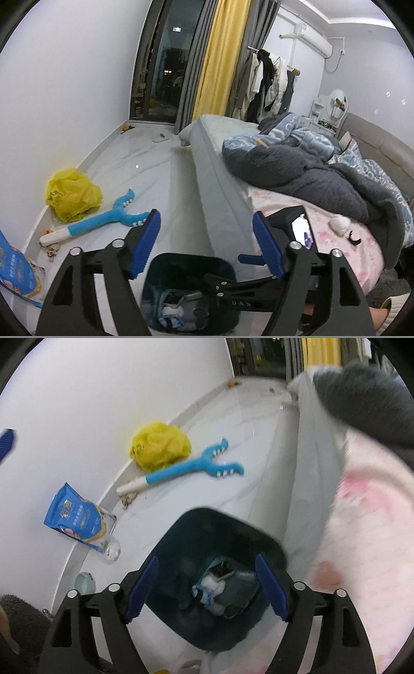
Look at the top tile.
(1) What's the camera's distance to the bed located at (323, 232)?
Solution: The bed located at (323, 232) sits about 28.3 cm away.
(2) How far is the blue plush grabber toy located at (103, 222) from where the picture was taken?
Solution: Close to 64.2 cm.
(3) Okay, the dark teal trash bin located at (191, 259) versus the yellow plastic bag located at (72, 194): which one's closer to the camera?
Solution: The dark teal trash bin, it seems.
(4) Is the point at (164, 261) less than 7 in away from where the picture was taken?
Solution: no
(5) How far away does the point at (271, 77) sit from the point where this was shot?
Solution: It's roughly 162.9 cm from the lens.
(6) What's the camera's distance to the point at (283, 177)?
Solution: The point at (283, 177) sits about 38.5 cm away.
